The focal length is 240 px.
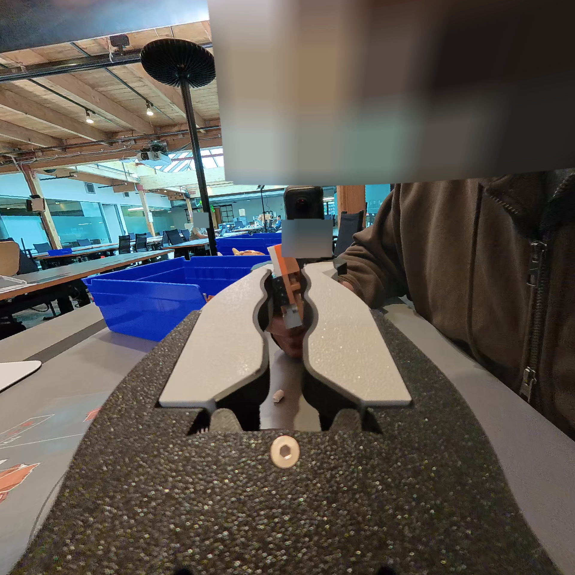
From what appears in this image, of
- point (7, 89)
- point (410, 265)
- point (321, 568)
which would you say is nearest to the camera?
point (321, 568)

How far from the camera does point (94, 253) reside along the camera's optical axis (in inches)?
192.54

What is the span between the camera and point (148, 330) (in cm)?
38.0

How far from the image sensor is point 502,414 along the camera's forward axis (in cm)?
19.4

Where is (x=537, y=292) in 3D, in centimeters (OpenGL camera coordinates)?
(18.8, -0.4, -18.2)

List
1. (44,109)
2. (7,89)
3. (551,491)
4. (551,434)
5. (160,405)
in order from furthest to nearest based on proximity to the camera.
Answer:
(44,109) → (7,89) → (551,434) → (551,491) → (160,405)

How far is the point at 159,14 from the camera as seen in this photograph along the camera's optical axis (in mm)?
1703

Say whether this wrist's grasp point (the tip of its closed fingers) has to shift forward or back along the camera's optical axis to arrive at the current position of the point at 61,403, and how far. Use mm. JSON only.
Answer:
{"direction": "forward", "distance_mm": 110}

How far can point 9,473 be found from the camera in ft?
0.472

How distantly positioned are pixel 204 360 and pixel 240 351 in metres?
0.011

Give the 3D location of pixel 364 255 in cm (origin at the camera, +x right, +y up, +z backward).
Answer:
(13.4, 5.5, -42.1)

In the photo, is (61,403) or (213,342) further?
(61,403)

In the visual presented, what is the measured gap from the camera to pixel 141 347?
37.0cm

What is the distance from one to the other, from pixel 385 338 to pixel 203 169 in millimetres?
1748

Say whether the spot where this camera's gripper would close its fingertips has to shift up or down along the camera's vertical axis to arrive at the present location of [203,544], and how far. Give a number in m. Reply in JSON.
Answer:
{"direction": "down", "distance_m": 0.051}

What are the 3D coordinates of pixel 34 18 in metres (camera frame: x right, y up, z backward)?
(-1.805, 1.918, -1.720)

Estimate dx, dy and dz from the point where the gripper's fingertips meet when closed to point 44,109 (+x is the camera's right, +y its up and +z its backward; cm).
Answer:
(-423.4, 309.4, -405.4)

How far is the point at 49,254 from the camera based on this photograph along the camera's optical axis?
4.315m

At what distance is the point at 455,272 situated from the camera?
272 millimetres

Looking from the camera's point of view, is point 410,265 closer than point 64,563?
No

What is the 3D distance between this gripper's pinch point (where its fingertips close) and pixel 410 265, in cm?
27.8

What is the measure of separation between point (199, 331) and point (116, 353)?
1.186 feet

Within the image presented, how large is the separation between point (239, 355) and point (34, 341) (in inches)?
22.42

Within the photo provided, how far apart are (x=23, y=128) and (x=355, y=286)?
7.530m

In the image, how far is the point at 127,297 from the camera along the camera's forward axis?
369 mm

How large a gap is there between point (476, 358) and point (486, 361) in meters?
0.011

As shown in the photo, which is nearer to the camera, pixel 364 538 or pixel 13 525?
pixel 364 538
